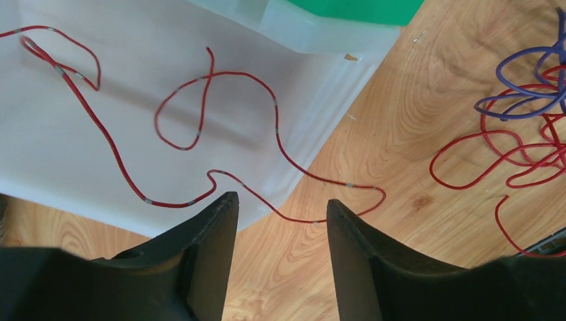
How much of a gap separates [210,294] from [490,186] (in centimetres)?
21.0

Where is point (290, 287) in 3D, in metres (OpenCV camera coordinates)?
(0.008, 0.137, 0.326)

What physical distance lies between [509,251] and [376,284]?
0.884 feet

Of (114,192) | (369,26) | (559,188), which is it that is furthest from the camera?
(559,188)

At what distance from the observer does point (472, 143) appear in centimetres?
19.0

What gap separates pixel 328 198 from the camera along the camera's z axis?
0.761 feet

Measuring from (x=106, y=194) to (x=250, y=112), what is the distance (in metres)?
0.090

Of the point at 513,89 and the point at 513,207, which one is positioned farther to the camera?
the point at 513,207

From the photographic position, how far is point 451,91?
0.169 metres

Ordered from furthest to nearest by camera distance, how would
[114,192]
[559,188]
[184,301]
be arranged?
[559,188] → [114,192] → [184,301]

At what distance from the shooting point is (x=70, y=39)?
0.526 feet

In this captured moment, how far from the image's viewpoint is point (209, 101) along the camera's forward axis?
18.1 centimetres

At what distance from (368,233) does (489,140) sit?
13.9cm

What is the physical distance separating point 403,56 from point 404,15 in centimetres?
5.2

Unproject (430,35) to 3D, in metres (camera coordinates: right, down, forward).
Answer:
(0.074, -0.063, 0.151)

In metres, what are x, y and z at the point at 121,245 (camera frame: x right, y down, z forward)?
(-0.159, 0.083, 0.294)

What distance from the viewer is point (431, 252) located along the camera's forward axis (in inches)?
10.62

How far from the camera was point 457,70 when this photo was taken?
161mm

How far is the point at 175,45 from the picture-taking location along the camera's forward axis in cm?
16.0

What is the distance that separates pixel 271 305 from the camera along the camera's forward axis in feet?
1.180

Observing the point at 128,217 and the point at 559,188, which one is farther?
the point at 559,188

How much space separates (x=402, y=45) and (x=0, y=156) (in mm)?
189

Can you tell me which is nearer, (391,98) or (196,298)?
(196,298)
